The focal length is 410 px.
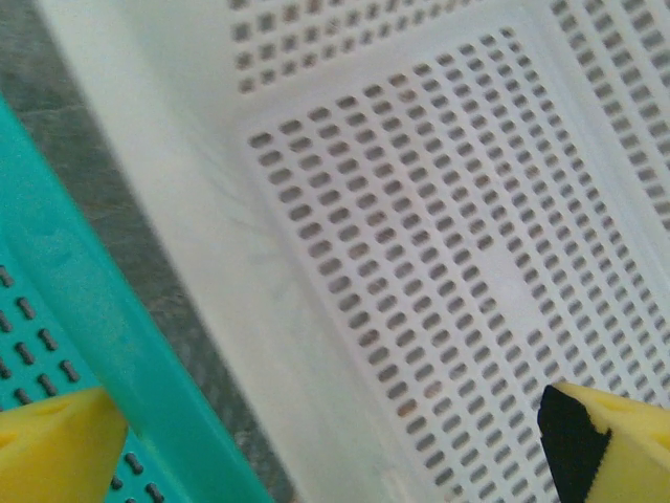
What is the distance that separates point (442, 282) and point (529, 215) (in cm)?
6.5

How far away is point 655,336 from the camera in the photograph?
23.5cm

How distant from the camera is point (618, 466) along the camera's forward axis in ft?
0.23

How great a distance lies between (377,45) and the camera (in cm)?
19.7

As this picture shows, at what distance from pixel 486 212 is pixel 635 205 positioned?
10.2 centimetres

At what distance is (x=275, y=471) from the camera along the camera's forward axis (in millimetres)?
178

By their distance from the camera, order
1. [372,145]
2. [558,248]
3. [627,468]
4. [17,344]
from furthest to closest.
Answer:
[558,248] > [372,145] > [17,344] > [627,468]

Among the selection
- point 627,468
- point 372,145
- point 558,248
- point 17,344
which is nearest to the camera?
point 627,468

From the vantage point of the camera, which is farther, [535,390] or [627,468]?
[535,390]

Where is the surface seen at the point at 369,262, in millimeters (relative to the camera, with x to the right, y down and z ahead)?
(18, 5, 194)

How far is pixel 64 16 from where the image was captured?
8.0 cm

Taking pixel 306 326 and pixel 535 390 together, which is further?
pixel 535 390

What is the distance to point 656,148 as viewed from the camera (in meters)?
0.23

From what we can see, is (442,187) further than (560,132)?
No

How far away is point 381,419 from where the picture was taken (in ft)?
0.61

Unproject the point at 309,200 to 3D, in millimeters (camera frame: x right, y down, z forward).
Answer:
(-9, -24, 188)

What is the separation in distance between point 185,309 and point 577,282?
0.20m

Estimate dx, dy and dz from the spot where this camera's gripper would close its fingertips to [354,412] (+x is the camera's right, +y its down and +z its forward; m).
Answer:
(0.009, 0.034, 0.084)

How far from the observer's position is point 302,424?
8.4 centimetres

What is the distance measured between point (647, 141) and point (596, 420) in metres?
0.22

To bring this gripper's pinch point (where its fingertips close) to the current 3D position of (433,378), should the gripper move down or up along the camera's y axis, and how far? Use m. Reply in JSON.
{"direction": "down", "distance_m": 0.026}

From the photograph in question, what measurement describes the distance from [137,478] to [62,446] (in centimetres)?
10.7

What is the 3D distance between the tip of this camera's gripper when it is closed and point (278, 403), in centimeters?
1.6

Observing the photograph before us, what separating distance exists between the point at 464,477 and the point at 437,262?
104 millimetres

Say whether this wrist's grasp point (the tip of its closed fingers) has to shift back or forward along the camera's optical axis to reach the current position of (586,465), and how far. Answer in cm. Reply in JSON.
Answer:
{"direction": "back", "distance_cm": 1.7}

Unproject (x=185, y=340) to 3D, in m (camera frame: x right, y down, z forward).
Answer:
(-0.062, 0.037, 0.176)

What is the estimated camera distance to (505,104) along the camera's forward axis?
22.0 centimetres
